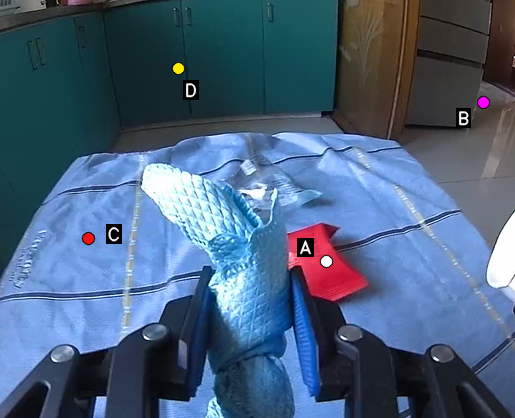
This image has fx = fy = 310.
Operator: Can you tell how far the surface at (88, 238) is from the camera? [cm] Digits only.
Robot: 30.0
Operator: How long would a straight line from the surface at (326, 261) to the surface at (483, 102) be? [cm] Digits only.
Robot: 352.9
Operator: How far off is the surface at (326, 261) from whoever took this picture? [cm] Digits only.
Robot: 24.0
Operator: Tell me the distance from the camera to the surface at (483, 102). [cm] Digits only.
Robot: 253.0
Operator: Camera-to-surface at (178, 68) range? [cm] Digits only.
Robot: 151.9
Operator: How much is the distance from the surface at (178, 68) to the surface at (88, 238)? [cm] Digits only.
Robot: 147.8
